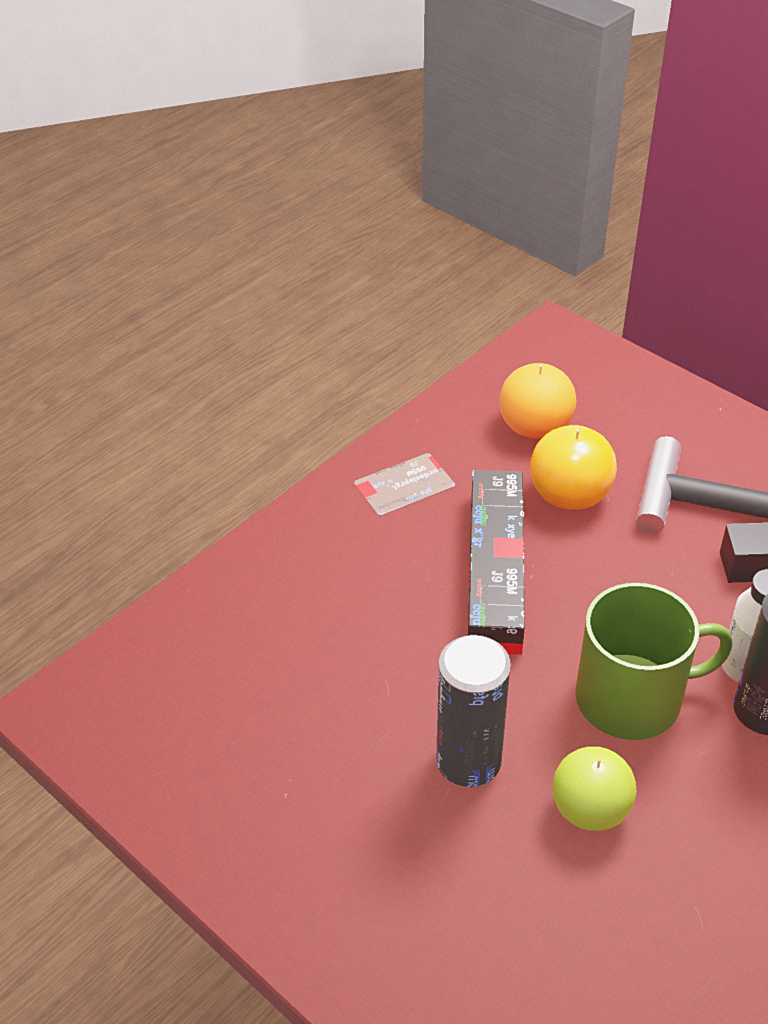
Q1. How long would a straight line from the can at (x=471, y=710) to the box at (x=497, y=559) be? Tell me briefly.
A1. The estimated distance from the box at (x=497, y=559) to the can at (x=471, y=710) is 0.23 m.

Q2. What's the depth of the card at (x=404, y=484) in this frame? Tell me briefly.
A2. From where the picture was taken, the card at (x=404, y=484) is about 1.31 m away.

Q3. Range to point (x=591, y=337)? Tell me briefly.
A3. The depth of point (x=591, y=337) is 1.47 m.

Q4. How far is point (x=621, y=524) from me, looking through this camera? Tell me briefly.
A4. The distance from the camera to point (x=621, y=524) is 1.27 m.

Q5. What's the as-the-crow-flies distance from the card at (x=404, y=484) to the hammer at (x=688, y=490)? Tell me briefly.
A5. As the crow flies, the card at (x=404, y=484) to the hammer at (x=688, y=490) is 0.27 m.

